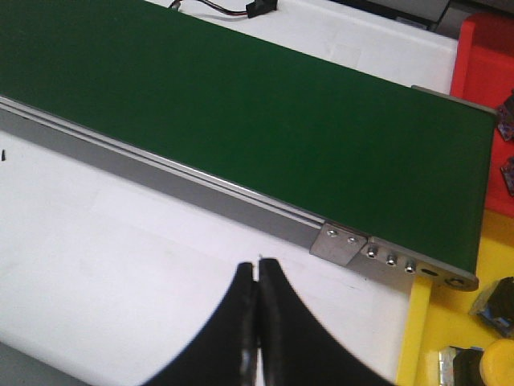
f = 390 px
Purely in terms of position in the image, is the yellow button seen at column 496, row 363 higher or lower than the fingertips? lower
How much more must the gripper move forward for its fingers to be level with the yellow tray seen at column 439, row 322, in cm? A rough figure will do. 17
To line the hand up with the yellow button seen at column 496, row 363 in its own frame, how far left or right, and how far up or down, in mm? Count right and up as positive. +145, -118
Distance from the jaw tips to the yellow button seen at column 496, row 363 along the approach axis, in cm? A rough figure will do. 9
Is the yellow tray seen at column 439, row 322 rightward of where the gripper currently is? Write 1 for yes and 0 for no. 1
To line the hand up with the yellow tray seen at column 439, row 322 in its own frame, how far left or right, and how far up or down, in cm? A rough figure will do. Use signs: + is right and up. +15, -15
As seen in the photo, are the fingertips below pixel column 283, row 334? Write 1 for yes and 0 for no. 0
